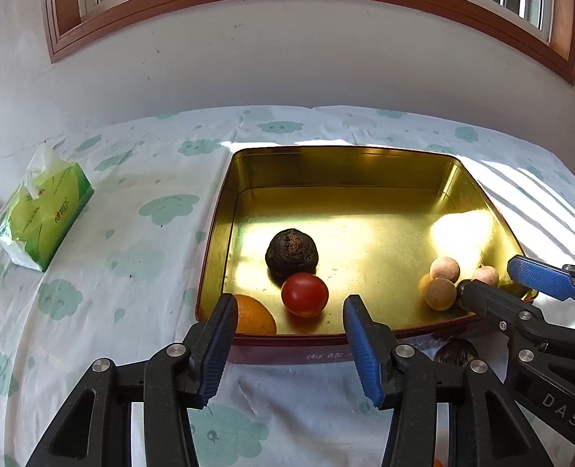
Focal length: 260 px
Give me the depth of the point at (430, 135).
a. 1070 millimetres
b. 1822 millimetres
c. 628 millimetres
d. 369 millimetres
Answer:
d.
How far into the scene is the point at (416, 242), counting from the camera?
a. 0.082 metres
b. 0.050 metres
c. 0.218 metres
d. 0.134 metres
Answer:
c.
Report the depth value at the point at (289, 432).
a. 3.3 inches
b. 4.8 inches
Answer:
b.
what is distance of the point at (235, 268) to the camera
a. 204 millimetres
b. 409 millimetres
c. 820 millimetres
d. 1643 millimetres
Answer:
a.
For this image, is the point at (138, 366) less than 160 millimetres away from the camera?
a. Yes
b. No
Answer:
a.
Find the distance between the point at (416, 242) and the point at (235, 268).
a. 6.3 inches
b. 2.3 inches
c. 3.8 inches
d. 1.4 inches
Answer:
a.
